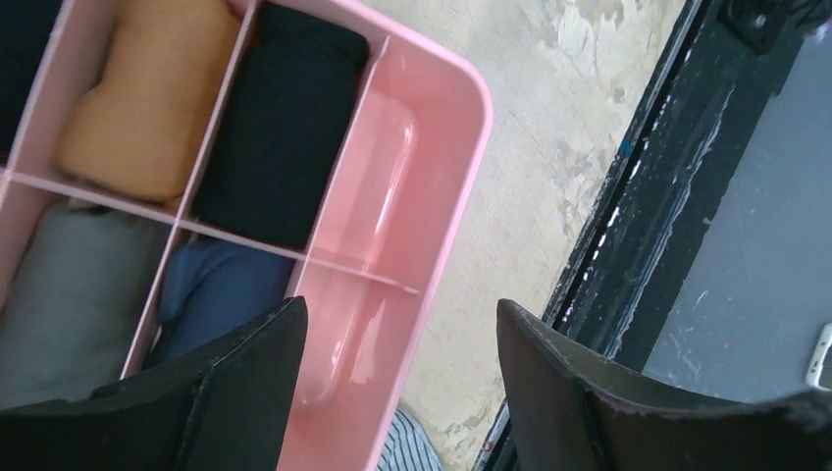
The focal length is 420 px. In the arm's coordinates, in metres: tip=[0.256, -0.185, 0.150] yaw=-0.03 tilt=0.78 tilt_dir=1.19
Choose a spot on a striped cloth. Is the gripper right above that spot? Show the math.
Striped cloth: at (405, 434)
Going straight down, the gripper lands at: (338, 250)
Offset right in the picture ≈ 0.049 m
Offset up in the picture ≈ -0.143 m
Picture right, in the arm's axes = (cos(yaw), sin(yaw)) = (cos(-0.03), sin(-0.03)) = (1.000, -0.030)
Picture up, in the arm's axes = (-sin(yaw), cos(yaw)) = (0.030, 1.000)
Move = offset right × picture right + offset up × picture up = 0.049 × (1.000, -0.030) + (-0.143) × (0.030, 1.000) = (0.045, -0.144) m
Goal = tip + move = (0.256, -0.185) + (0.045, -0.144) = (0.301, -0.329) m
Length of the move = √(0.045² + (-0.144)²) = 0.151 m
Lined up (within 0.02 m)? 0.151 ≥ 0.02, so no
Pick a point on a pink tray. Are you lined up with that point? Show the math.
Pink tray: at (435, 127)
Going straight down, the gripper lands at: (338, 250)
Offset right in the picture ≈ 0.053 m
Offset up in the picture ≈ 0.079 m
Picture right, in the arm's axes = (cos(yaw), sin(yaw)) = (cos(-0.03), sin(-0.03)) = (1.000, -0.030)
Picture up, in the arm's axes = (-sin(yaw), cos(yaw)) = (0.030, 1.000)
Move = offset right × picture right + offset up × picture up = 0.053 × (1.000, -0.030) + 0.079 × (0.030, 1.000) = (0.055, 0.077) m
Goal = tip + move = (0.256, -0.185) + (0.055, 0.077) = (0.311, -0.108) m
Length of the move = √(0.055² + 0.077²) = 0.095 m
Lined up (within 0.02 m)? 0.095 ≥ 0.02, so no
